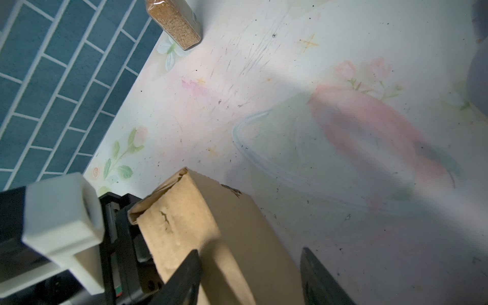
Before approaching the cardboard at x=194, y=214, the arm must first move 3 centimeters left and 1 centimeter up.
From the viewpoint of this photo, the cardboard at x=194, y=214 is 10 centimeters away.
